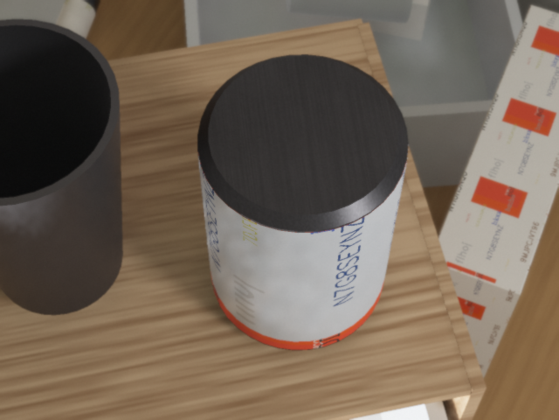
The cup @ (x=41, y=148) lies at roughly 47 centimetres from the camera.
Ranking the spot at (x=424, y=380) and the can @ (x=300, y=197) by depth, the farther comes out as the spot at (x=424, y=380).
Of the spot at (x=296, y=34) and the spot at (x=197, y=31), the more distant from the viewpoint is the spot at (x=197, y=31).
